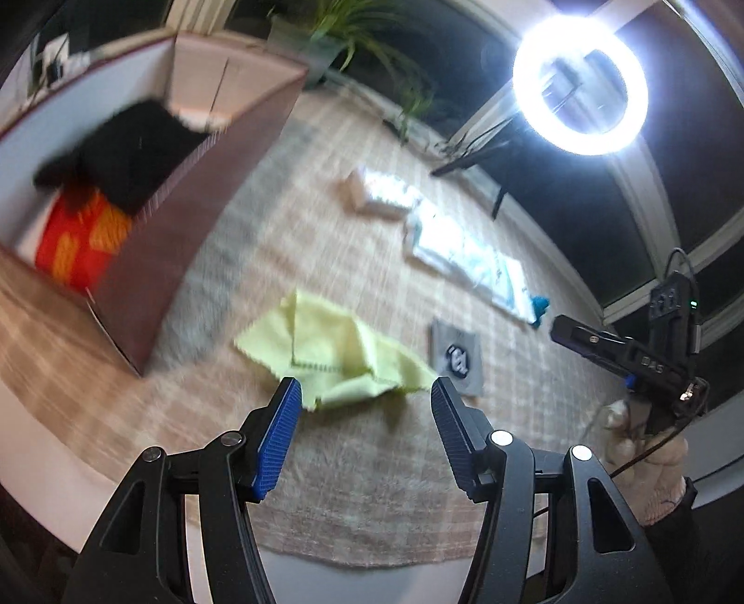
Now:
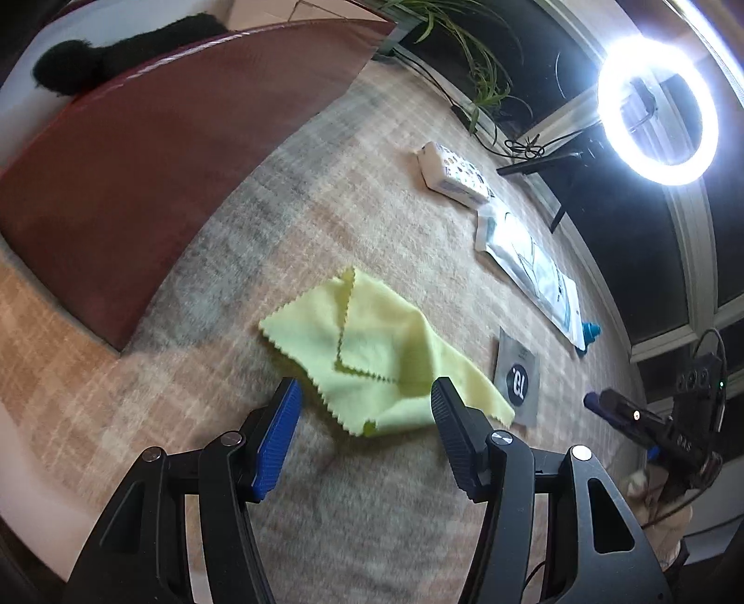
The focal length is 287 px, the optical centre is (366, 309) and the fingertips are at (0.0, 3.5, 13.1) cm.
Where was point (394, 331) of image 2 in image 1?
[333, 333]
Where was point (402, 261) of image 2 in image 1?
[337, 277]
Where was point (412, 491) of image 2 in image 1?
[369, 454]
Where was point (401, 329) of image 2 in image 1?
[338, 330]
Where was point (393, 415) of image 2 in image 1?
[336, 392]
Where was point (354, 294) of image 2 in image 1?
[297, 310]
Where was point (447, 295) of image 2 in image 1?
[379, 297]
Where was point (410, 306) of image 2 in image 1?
[343, 313]
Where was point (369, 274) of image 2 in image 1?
[310, 292]
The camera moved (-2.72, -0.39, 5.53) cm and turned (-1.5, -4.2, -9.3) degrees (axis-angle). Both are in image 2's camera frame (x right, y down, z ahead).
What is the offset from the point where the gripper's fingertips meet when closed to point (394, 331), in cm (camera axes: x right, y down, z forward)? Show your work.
Match in image 1: (333, 333)
Lens distortion: small
Corrected for the turn = (333, 333) rotated by (1.5, 4.2, 9.3) degrees = (351, 321)
Parallax in x = 351 − 394 = -43 px
Pixels from centre = 351 − 366 = -15 px
Depth = (focal length × move right − pixels from centre × move ahead) ÷ parallax = (287 × (-2.72) − (-15) × 5.53) ÷ (-43) = (-780.64 − (-82.95)) ÷ (-43) = -697.69 ÷ (-43) = 16.2 cm
Right of the camera = (x − centre x) × depth ÷ focal length = (394 − 366) × 16.2 ÷ 287 = 1.6 cm
Down from the camera = (y − centre y) × depth ÷ focal length = (331 − 309) × 16.2 ÷ 287 = 1.2 cm
From the fingertips = (right, down, depth) − fingertips = (1.6, 1.2, 16.2) − (0.0, 3.5, 13.1) = (1.6, -2.3, 3.1) cm
Between the fingers? no
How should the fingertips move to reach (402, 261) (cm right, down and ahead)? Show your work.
Match in image 1: (337, 277)
Lens distortion: small
Corrected for the turn = (337, 277) rotated by (1.5, 4.2, 9.3) degrees = (364, 267)
Parallax in x = 364 − 402 = -38 px
Pixels from centre = 364 − 366 = -2 px
Depth = (focal length × move right − pixels from centre × move ahead) ÷ parallax = (287 × (-2.72) − (-2) × 5.53) ÷ (-38) = (-780.64 − (-11.06)) ÷ (-38) = -769.58 ÷ (-38) = 20.3 cm
Right of the camera = (x − centre x) × depth ÷ focal length = (402 − 366) × 20.3 ÷ 287 = 2.5 cm
Down from the camera = (y − centre y) × depth ÷ focal length = (261 − 309) × 20.3 ÷ 287 = -3.4 cm
From the fingertips = (right, down, depth) − fingertips = (2.5, -3.4, 20.3) − (0.0, 3.5, 13.1) = (2.5, -6.9, 7.2) cm
Between the fingers? no
